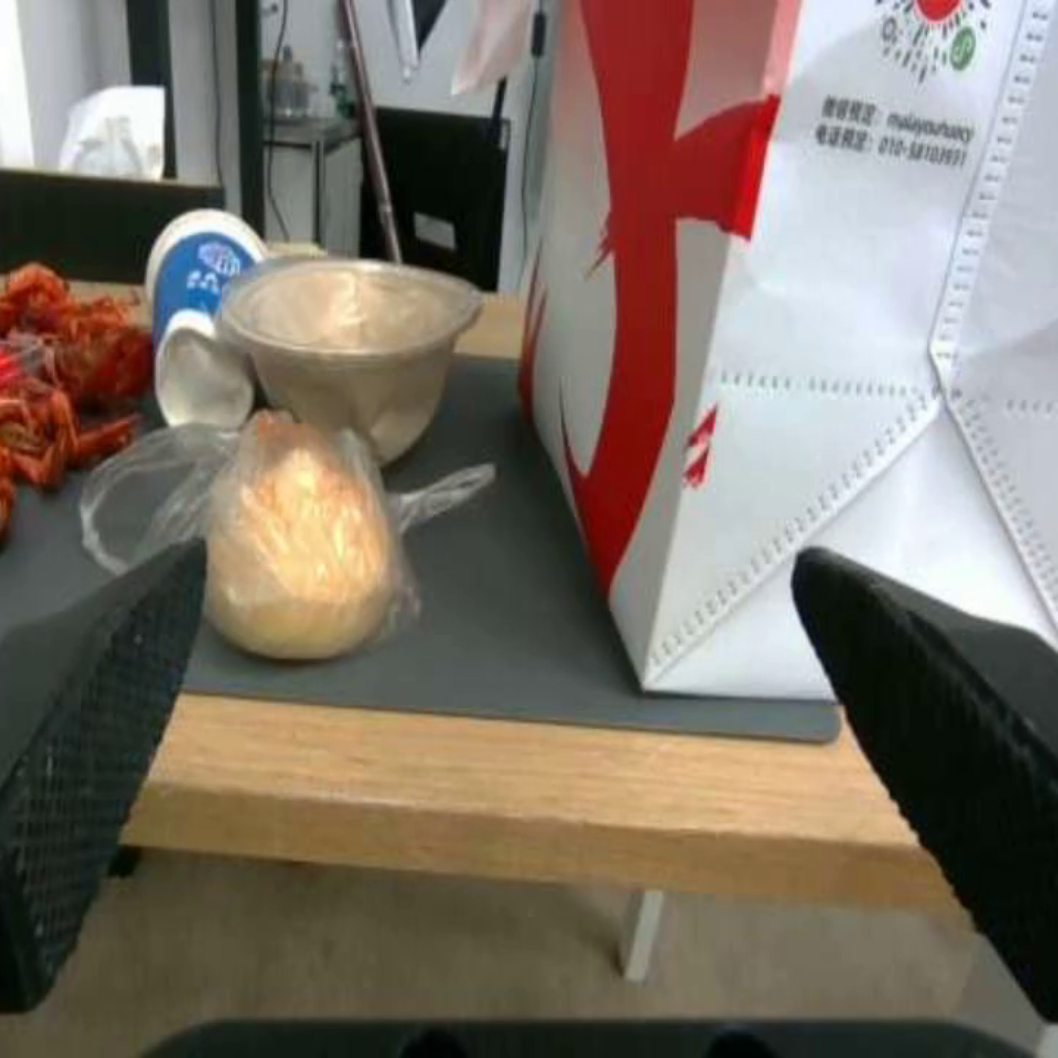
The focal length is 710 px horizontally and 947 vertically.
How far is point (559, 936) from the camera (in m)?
1.14
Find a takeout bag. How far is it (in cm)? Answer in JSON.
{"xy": [832, 299], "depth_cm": 23.4}
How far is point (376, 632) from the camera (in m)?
0.29
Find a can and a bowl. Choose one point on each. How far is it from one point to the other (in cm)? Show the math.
Can: at (206, 247), depth ~ 48.2 cm
Bowl: at (357, 325), depth ~ 50.4 cm
Difference in the image plane ~ 10.6 cm
Depth difference = 50.4 - 48.2 = 2.2 cm
Total distance = sqrt(difference in the image plane**2 + depth difference**2) = sqrt(10.6**2 + 2.2**2) = 10.8 cm
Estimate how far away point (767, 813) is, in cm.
23.4
